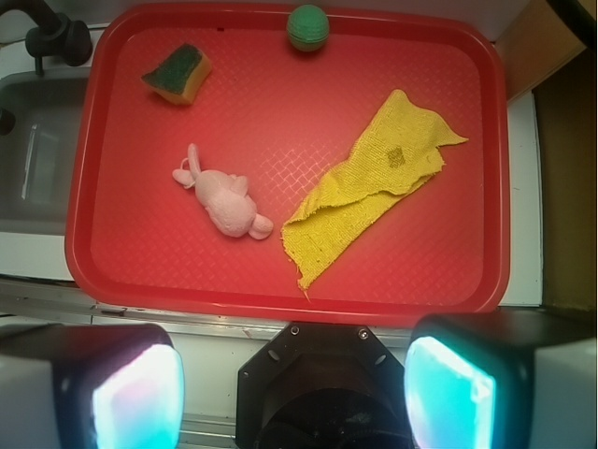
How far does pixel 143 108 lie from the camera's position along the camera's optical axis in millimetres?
307

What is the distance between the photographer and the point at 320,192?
0.282 metres

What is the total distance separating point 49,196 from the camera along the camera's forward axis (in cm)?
30.6

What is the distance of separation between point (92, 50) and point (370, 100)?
302 millimetres

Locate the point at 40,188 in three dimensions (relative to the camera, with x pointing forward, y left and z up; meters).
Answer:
(0.307, 0.256, 0.043)

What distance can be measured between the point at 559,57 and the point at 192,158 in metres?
0.324

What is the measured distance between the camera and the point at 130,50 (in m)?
0.313

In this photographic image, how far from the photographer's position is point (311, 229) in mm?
290

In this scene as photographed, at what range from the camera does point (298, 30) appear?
280 mm

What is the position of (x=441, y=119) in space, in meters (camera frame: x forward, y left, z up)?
(0.287, -0.150, 0.105)

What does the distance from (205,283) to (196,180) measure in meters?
0.097

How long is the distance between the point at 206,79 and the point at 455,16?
0.868 ft

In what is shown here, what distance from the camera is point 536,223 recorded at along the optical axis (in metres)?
0.293

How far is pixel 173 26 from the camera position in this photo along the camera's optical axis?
314mm

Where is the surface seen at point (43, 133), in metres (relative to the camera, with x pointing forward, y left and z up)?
(0.311, 0.259, 0.103)

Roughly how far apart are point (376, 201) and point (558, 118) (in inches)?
7.93

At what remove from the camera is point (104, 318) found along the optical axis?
291mm

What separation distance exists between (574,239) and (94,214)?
45.6 centimetres
